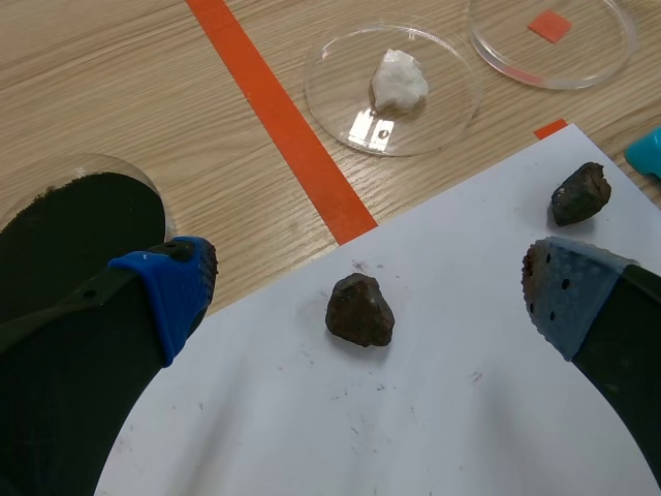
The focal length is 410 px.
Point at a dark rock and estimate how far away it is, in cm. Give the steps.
Position in the image: (360, 308)
Edge pixels: (329, 299), (394, 320)
Size in pixels = sqrt((394 - 329)**2 + (320 - 299)**2) = 68 px
True size ~ 2.5 cm
Depth = focal length * true size / size in pixels = 410 * 2.5 / 68 = 15.1 cm
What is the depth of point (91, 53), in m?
0.225
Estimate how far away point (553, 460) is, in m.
0.144
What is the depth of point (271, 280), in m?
0.172
